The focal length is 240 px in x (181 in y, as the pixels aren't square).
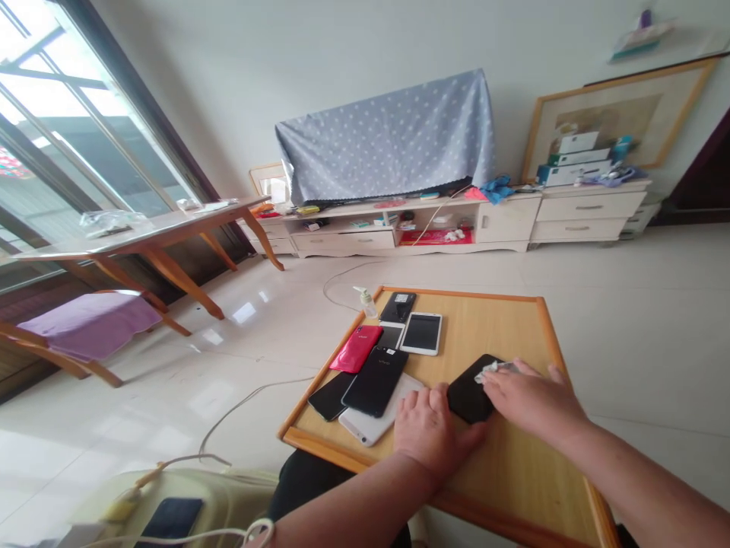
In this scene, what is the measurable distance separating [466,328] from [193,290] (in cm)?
168.6

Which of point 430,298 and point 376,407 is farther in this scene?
point 430,298

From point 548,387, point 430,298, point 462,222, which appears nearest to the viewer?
point 548,387

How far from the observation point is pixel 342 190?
6.196ft

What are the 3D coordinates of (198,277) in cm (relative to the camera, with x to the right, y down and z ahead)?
(-166.3, 4.1, 238.3)

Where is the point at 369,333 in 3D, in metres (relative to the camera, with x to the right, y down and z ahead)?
(0.010, 0.190, 0.577)

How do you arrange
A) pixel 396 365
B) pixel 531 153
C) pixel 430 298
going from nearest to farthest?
1. pixel 396 365
2. pixel 430 298
3. pixel 531 153

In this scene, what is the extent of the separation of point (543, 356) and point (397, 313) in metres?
0.313

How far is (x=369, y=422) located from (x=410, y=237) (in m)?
1.787

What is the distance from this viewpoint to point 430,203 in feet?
5.645

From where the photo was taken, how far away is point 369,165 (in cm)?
171.7

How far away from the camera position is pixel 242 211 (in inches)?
65.66

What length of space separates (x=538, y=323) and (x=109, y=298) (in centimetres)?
204.0

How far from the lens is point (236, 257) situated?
2729 millimetres

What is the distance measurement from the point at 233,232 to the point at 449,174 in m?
2.238

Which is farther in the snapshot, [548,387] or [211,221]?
[211,221]

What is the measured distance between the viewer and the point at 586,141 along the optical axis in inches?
53.80

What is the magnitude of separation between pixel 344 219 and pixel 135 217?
4.766 ft

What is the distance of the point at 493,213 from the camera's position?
1604 mm

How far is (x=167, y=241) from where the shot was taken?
130.1cm

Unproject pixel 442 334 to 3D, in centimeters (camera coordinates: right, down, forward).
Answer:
(17.7, 18.3, 55.3)

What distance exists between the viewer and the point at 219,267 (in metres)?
2.359

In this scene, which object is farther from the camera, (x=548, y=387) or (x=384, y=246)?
(x=384, y=246)
